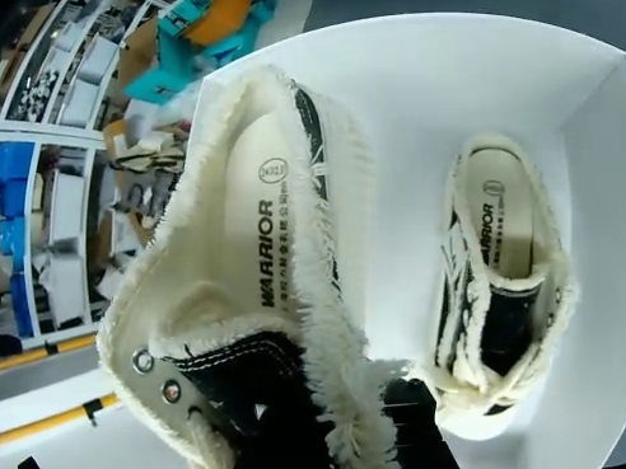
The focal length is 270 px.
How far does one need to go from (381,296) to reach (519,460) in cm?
27.4

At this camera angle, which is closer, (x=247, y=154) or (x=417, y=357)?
(x=247, y=154)

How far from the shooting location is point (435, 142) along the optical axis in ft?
0.72

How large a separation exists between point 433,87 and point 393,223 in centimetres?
12.6

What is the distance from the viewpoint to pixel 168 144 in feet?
4.16

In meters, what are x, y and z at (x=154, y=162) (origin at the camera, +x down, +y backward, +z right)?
(-0.391, -1.192, -0.828)

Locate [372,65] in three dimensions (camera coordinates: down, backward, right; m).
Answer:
(-0.122, -0.161, 0.038)

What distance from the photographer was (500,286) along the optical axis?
0.423 ft

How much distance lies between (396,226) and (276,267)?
0.16m

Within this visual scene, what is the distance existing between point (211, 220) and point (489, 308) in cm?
16.0

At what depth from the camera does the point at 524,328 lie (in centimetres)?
12.9

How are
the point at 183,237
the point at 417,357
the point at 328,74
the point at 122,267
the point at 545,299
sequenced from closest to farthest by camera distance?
the point at 183,237
the point at 545,299
the point at 328,74
the point at 417,357
the point at 122,267

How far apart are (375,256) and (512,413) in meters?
0.19

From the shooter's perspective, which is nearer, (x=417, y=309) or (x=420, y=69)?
(x=420, y=69)

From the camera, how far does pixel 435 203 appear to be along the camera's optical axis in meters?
0.22

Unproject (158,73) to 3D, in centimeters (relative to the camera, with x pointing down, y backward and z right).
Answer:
(-80.6, -98.4, -77.7)

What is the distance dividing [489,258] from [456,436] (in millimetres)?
192

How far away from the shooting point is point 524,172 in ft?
0.52

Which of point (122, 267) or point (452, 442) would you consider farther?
point (122, 267)

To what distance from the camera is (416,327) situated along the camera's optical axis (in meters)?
0.22

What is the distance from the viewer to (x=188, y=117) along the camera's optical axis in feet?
4.13

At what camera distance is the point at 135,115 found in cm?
138.8

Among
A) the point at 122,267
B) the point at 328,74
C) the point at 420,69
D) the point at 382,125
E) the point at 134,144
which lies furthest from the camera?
the point at 122,267
